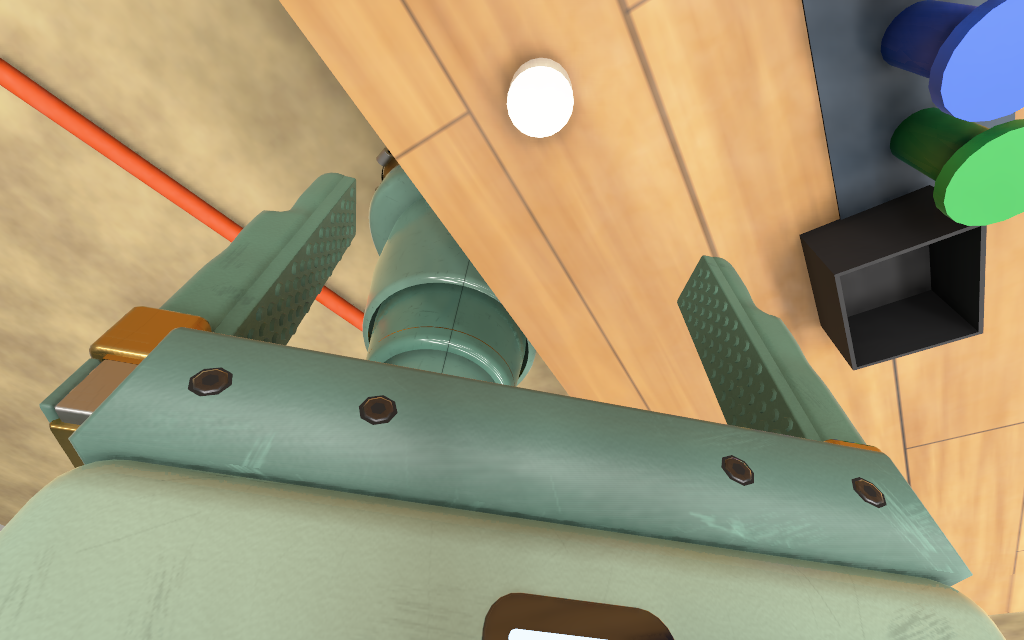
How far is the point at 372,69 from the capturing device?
32.2 cm

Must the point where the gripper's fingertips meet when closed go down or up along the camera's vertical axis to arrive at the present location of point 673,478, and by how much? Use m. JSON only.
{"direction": "down", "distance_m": 0.046}

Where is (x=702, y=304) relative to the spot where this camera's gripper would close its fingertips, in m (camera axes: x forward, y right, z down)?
(-0.007, 0.054, 0.020)

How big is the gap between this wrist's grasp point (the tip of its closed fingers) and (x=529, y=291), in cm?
28.3

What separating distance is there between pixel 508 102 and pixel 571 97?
0.135 feet

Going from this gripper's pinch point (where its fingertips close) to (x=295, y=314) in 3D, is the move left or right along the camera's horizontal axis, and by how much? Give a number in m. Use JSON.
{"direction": "left", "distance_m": 0.056}

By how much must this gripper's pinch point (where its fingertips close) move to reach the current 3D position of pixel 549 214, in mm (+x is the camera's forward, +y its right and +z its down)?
(232, 26, -63)

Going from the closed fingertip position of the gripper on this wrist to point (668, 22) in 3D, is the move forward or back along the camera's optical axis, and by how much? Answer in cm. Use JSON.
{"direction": "forward", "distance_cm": 14.4}

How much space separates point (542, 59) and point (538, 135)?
4.8 centimetres

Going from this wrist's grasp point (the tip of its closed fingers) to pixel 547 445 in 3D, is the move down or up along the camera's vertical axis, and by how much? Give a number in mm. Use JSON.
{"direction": "down", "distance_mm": 41}

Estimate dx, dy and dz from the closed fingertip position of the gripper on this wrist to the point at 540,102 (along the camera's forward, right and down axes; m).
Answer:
(0.152, 0.013, -0.118)

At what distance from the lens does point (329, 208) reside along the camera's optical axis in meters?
0.12

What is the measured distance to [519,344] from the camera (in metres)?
0.78

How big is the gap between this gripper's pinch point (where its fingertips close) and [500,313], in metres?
0.60

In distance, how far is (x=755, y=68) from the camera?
1.010ft

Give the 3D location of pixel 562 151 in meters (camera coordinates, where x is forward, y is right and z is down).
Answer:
(0.350, 0.038, -0.128)

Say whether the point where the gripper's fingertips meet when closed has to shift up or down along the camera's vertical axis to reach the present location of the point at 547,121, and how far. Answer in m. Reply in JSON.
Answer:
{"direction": "up", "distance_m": 0.109}

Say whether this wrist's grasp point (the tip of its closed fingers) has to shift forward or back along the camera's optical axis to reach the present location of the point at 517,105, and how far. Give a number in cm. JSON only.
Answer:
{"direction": "forward", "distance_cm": 15.4}

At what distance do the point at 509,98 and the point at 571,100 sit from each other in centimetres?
4.1

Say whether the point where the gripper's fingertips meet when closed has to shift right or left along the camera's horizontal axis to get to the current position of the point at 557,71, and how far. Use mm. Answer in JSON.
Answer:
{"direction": "right", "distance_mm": 23}
